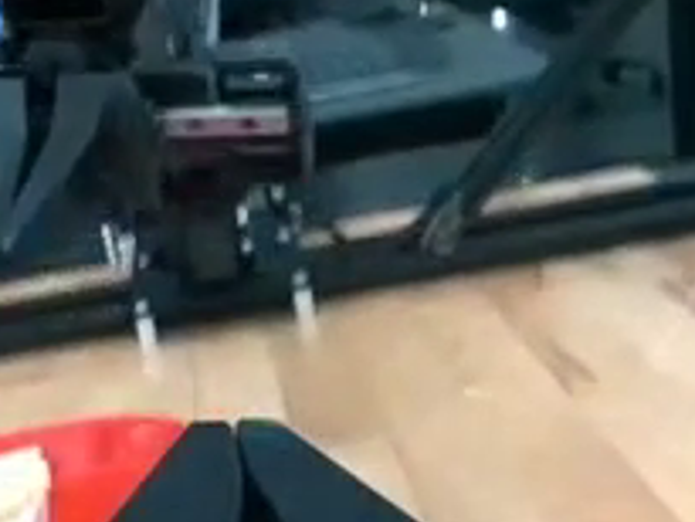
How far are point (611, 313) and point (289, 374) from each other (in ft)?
0.615

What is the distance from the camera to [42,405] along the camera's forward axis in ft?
2.130

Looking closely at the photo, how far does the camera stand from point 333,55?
118.2 cm

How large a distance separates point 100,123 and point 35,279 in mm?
564

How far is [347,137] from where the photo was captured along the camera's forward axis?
1064 mm

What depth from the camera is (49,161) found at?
37.7 centimetres

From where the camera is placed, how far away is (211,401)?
627 mm

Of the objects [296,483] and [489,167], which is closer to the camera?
[296,483]

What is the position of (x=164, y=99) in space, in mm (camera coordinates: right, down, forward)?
(-69, -60, 407)

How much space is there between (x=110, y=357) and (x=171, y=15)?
1.095 ft

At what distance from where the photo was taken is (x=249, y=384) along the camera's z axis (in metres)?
0.643

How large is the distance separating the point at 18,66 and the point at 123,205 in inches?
2.60

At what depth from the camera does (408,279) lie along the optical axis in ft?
2.517

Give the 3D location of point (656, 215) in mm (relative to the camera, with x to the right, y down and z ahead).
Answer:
(196, -29, 789)

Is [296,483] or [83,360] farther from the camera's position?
[83,360]

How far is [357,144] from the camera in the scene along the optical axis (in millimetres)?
1069

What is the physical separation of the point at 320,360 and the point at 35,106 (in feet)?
1.018

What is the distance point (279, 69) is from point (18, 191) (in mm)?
106

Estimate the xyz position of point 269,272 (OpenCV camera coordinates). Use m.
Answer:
(-0.056, 0.008, 0.763)

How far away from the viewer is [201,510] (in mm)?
83
